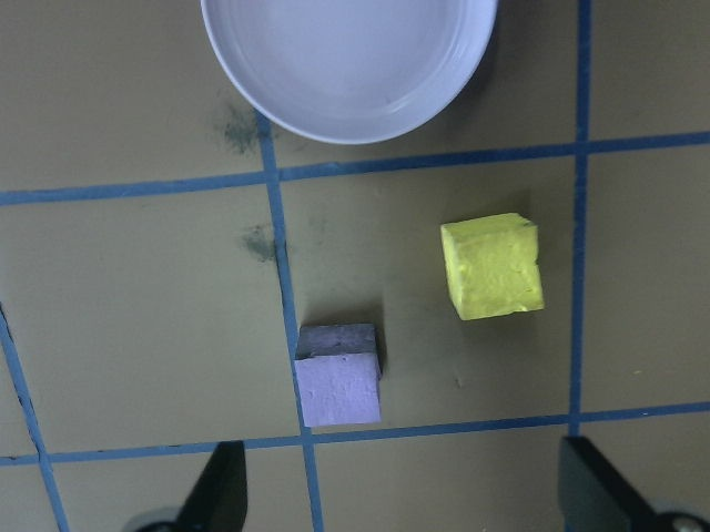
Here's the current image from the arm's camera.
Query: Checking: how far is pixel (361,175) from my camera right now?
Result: 39.9 cm.
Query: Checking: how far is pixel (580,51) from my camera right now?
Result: 37.7 cm.
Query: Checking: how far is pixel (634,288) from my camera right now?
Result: 42.7 cm.
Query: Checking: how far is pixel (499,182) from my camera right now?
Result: 40.2 cm.
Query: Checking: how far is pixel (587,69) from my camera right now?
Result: 38.0 cm.
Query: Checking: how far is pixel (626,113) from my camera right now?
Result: 38.9 cm.
